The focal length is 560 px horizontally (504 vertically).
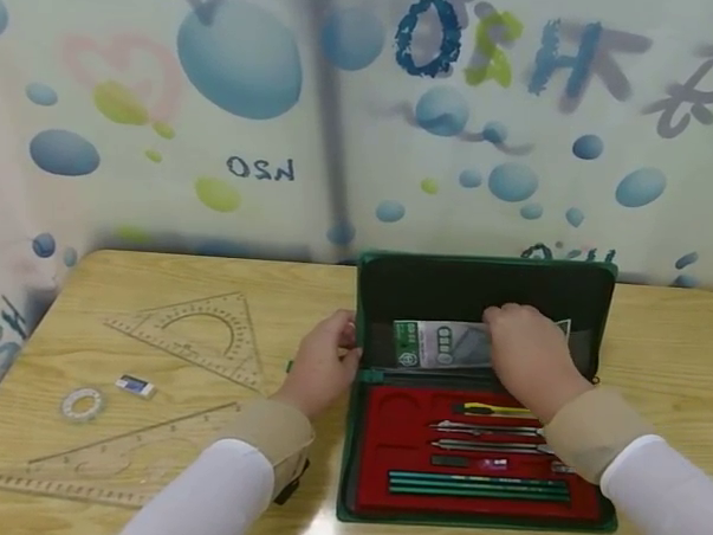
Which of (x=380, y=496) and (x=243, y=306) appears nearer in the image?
(x=380, y=496)

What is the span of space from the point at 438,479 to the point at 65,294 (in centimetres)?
52.0

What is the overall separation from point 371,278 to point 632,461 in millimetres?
305

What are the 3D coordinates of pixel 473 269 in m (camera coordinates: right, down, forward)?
(0.119, 0.002, 0.561)

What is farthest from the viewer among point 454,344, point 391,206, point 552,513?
point 391,206

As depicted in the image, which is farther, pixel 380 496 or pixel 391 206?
pixel 391 206

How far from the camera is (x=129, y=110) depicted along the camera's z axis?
2.107ft

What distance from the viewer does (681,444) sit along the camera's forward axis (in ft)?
1.828

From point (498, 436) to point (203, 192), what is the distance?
0.480 metres

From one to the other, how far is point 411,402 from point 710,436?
33.0 centimetres

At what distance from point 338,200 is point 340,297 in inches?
5.53

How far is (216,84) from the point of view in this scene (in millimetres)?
597

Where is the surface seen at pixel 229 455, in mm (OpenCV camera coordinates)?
(-96, 160, 441)

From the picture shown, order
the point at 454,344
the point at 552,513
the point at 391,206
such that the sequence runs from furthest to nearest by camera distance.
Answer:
the point at 391,206
the point at 454,344
the point at 552,513

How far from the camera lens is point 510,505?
1.675 ft

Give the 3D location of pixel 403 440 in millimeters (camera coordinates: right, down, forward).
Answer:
(48, 197, 571)

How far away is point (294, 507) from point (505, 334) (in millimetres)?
270

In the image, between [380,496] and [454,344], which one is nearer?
[380,496]

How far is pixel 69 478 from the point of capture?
0.569m

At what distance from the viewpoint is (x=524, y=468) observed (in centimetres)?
53.8

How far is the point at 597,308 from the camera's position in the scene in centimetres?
57.5

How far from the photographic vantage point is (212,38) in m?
0.556

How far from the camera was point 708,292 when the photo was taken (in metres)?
0.715
